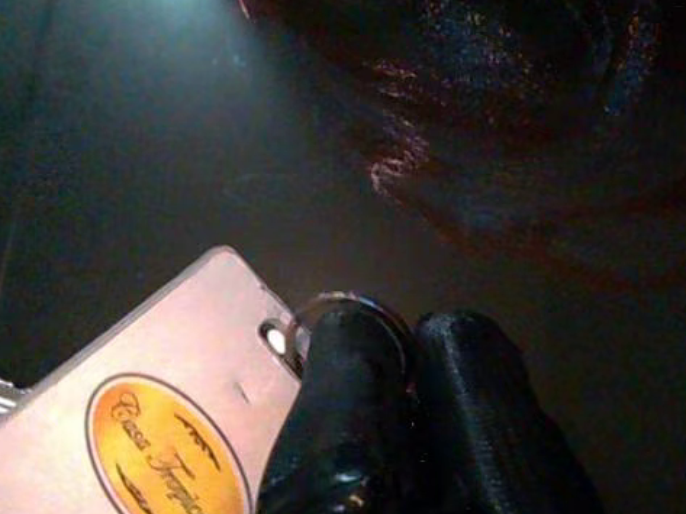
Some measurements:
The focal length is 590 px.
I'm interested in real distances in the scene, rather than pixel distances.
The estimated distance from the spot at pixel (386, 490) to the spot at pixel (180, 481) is 5.6 cm.
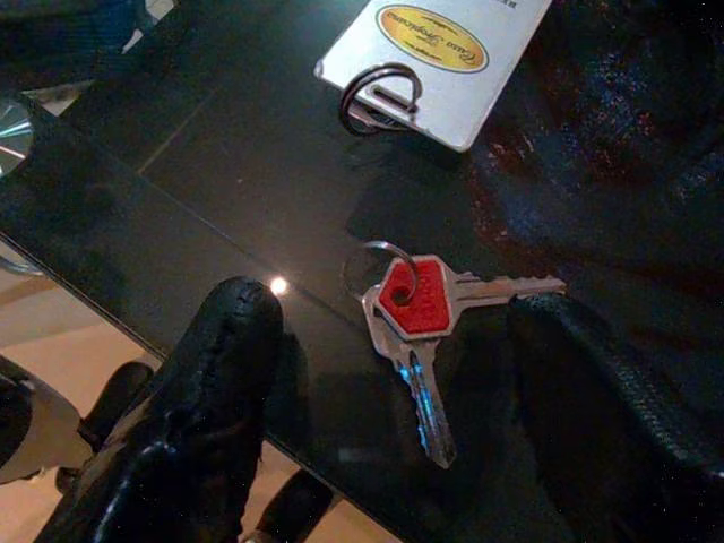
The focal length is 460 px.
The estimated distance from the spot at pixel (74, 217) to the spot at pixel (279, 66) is 7.3 cm.
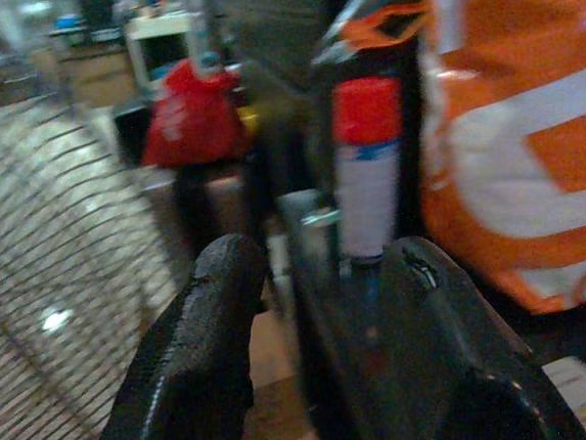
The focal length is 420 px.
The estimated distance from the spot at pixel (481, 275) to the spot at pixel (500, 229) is 6.6 cm.
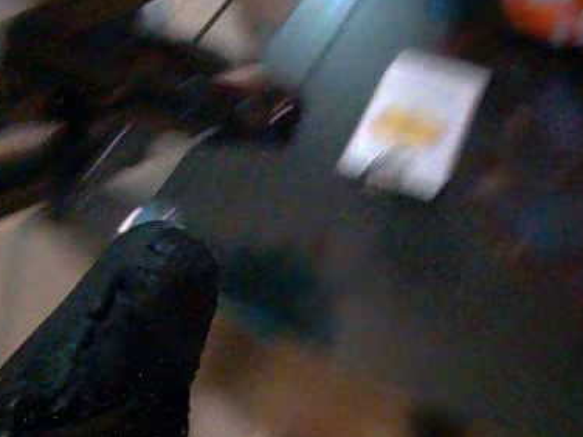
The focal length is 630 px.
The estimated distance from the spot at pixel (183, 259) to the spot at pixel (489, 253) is 21.4 cm.
